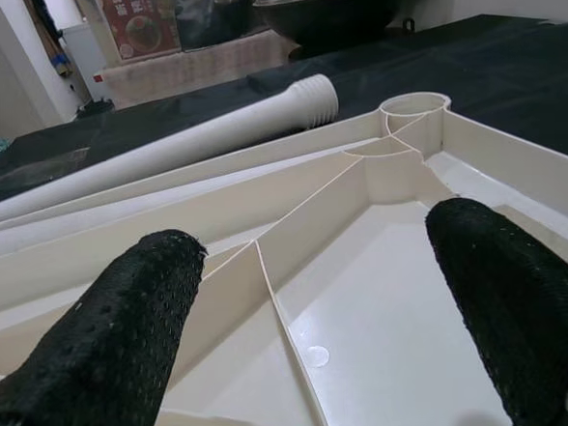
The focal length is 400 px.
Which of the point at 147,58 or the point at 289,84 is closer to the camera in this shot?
the point at 289,84

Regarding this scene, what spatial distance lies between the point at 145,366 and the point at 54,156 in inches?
18.61

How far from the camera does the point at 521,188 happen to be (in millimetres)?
226

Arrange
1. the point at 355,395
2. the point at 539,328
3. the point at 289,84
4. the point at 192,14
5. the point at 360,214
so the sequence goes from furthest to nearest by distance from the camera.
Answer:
the point at 192,14
the point at 289,84
the point at 360,214
the point at 355,395
the point at 539,328

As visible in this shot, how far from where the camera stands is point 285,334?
18.0cm

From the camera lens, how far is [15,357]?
0.612 feet

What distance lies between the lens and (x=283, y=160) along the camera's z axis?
0.972 ft

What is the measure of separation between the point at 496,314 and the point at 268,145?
0.245 metres

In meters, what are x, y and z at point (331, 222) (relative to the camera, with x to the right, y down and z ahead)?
(0.029, 0.006, 0.232)

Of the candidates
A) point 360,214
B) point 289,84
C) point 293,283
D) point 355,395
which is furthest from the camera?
point 289,84

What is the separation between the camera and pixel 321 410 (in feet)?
0.480

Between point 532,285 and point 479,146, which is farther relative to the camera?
point 479,146

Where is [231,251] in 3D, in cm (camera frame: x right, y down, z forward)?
(-2.7, 2.0, 19.9)

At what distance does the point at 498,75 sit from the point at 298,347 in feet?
1.185

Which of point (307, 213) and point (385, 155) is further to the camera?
point (385, 155)

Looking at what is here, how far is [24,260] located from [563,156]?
0.309 meters

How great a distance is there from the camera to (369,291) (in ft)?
0.627

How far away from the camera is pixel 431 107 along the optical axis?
0.989 ft

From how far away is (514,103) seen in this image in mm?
319

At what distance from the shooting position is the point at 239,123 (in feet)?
1.171

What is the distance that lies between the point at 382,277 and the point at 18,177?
0.420 meters

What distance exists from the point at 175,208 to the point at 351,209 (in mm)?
109

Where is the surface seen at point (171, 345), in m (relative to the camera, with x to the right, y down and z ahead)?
(-0.024, 0.028, 0.083)
